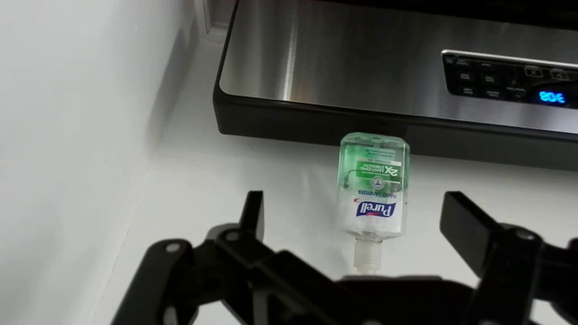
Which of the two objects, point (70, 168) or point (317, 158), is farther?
point (317, 158)

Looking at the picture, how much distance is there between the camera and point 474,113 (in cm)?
35.1

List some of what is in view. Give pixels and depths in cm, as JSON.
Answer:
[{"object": "panel", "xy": [361, 68], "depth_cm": 36.8}, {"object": "side wall", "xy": [90, 113], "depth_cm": 27.5}, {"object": "bottle", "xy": [373, 185], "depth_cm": 33.1}]

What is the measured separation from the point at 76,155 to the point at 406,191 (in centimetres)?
30.1

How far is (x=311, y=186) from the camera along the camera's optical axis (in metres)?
0.42

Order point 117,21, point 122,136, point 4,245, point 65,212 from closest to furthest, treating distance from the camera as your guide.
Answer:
point 4,245 → point 65,212 → point 117,21 → point 122,136

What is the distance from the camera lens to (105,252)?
317mm

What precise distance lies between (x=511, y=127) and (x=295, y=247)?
261 millimetres

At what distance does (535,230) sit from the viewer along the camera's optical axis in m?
0.41

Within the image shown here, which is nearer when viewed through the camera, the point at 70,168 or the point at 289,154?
the point at 70,168

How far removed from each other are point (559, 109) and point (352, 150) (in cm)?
23.8

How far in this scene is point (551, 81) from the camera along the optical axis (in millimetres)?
388

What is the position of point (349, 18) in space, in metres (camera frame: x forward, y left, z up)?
(0.402, -0.072, 0.177)

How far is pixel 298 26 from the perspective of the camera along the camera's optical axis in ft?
1.28

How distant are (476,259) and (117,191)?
0.32 metres

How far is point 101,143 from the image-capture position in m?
0.29

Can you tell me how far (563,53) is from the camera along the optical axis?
1.346 feet

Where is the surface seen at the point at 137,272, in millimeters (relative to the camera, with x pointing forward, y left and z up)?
(96, 44, -32)
